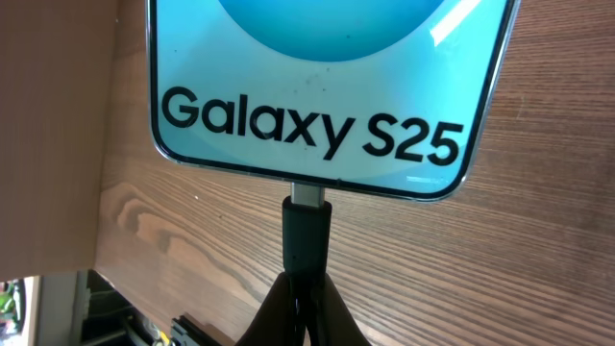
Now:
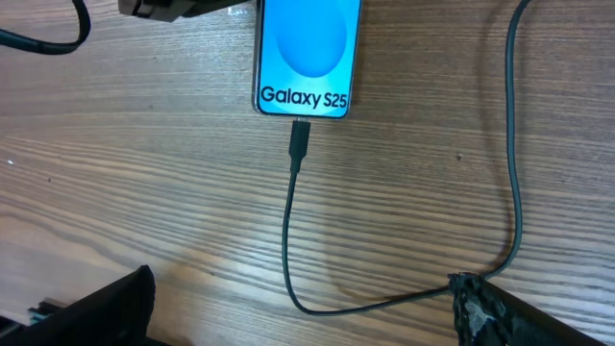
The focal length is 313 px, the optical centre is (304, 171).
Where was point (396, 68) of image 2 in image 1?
[570, 175]
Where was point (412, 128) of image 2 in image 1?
[585, 234]
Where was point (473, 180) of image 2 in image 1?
out of view
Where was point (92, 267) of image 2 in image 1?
[232, 297]
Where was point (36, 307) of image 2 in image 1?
[178, 318]
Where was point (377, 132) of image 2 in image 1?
[542, 231]
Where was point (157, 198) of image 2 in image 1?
hidden
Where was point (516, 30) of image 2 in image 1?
out of view
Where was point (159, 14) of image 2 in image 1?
moved
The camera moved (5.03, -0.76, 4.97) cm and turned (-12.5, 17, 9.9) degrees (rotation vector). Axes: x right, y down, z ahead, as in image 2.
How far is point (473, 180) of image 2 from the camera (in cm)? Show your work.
Match in image 1: out of view, so can't triangulate
Depth by eye ≈ 21.1 cm
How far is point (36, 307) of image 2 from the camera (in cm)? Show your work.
Match in image 1: (178, 318)
Lens distortion: small
With the camera's turn undone = (178, 318) rotated by (12.5, -17, -9.9) degrees = (96, 286)
Shift in x = 96 - 36 = 60 px
Pixels from centre = 96 - 304 = -208 px
Depth = (focal length * move right - pixels from centre * move ahead) / shift = (313 * 5.03 - (-208) * 4.97) / 60 = (1574.39 - (-1033.76)) / 60 = 2608.15 / 60 = 43.5 cm
